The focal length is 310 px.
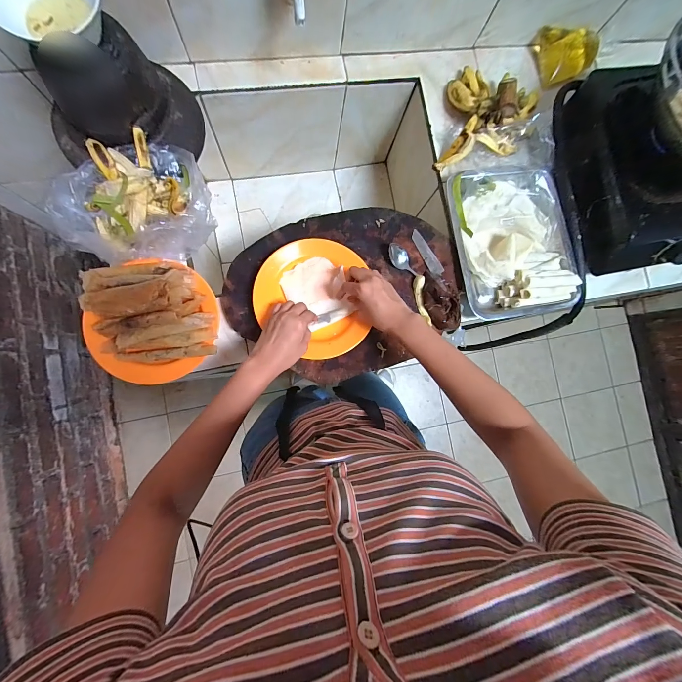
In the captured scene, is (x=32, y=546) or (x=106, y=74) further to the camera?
(x=32, y=546)

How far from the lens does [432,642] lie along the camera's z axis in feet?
0.502

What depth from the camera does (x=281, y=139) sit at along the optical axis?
29.23 inches

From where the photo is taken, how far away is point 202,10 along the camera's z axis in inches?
20.32

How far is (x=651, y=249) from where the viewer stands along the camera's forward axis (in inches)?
23.97

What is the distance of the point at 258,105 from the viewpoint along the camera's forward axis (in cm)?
63.1

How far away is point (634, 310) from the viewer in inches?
57.26

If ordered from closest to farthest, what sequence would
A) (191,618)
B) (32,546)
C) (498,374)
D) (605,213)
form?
(191,618) → (605,213) → (32,546) → (498,374)

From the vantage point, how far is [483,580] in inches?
6.56

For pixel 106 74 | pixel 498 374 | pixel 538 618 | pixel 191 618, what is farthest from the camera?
pixel 498 374

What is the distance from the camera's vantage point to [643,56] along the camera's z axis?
67.3 cm

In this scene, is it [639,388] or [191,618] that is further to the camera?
[639,388]

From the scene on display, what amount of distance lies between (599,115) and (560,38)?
24.3cm

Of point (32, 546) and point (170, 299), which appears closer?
point (170, 299)

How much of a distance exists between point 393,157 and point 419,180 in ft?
0.572

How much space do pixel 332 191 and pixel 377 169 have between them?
151mm

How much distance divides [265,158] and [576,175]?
27.98 inches

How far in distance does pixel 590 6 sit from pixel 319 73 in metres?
0.571

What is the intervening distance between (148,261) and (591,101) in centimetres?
87.1

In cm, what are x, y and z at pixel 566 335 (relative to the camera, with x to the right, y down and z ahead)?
(107.6, -2.5, 145.6)

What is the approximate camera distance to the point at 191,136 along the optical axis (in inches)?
22.02

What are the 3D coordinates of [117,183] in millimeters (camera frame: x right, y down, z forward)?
(-373, -262, 509)

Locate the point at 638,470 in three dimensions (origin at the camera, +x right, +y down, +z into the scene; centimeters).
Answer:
(144.2, 62.6, 147.8)
